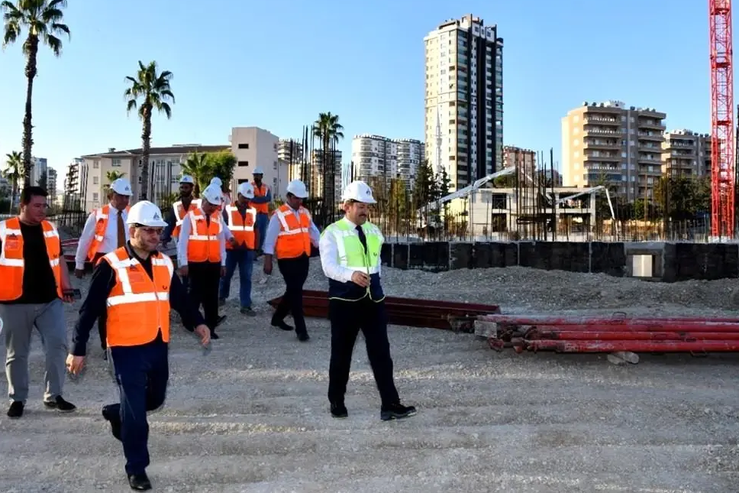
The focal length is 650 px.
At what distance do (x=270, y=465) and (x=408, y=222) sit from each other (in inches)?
692

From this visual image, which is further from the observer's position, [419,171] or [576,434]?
[419,171]

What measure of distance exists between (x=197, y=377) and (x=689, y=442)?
402cm

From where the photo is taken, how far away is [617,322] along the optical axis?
6.85m

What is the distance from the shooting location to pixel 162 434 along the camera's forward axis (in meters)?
4.36

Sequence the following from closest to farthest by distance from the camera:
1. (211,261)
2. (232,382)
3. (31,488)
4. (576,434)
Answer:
(31,488), (576,434), (232,382), (211,261)

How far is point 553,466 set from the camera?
3832 mm

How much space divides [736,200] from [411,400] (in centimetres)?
2019

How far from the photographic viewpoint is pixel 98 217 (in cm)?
650

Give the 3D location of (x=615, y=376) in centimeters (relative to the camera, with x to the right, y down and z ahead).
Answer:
(223, 117, 588)

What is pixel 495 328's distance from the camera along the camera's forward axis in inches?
259

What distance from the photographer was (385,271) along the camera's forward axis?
13842 mm

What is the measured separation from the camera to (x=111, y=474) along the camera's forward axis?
3715 mm

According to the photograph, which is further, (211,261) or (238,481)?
(211,261)

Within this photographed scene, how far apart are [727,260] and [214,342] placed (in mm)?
10671

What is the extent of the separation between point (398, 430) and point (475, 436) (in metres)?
0.51

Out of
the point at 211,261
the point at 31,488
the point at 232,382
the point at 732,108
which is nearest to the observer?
the point at 31,488

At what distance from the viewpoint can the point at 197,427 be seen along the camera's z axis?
4.50 meters

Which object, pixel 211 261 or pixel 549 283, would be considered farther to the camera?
pixel 549 283

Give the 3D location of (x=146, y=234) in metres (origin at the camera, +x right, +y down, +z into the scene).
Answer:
(-1.25, -0.07, 3.64)

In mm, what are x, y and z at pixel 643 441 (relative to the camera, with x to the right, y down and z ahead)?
(1786, 1266, 4238)

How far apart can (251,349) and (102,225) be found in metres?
1.99

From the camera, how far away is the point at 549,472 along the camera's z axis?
3745mm
